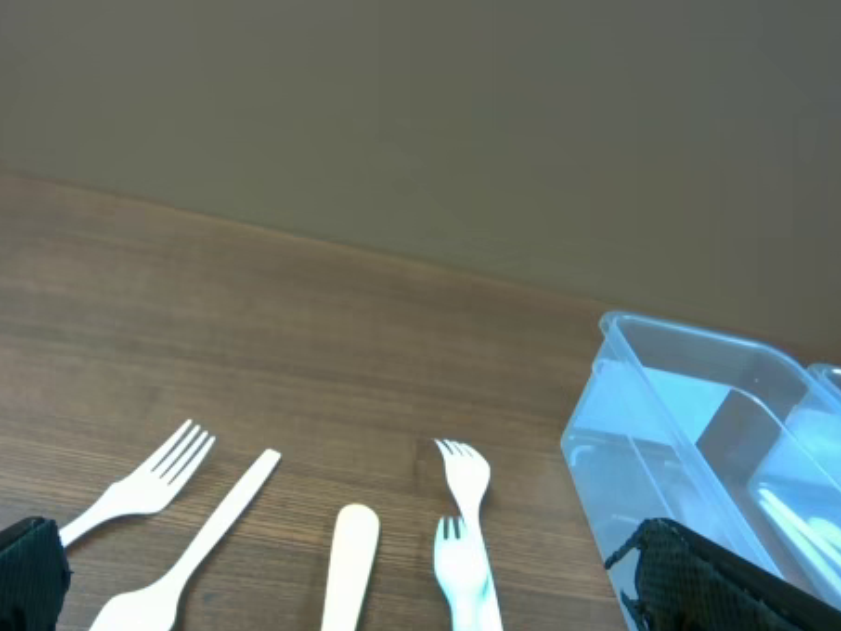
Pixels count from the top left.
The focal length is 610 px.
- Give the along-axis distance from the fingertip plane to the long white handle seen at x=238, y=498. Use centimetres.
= 17.3
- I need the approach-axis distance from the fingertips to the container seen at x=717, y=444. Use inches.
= 10.6
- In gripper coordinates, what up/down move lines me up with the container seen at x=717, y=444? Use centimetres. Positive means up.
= -17.7
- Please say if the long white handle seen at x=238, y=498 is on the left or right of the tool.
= left
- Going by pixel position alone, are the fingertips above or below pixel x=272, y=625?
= Above
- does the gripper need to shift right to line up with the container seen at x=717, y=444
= Yes
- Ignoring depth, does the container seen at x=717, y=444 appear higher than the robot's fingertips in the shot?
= Yes
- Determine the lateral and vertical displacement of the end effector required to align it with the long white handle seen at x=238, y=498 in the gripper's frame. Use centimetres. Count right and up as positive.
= [-5.9, -14.1]
